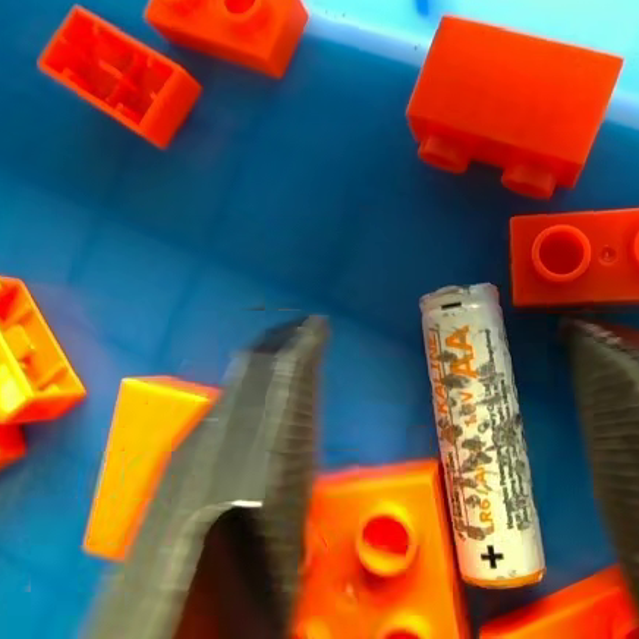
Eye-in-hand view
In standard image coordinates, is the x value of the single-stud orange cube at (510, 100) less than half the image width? no
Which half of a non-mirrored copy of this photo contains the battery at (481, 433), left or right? right
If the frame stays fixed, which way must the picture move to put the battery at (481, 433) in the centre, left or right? left
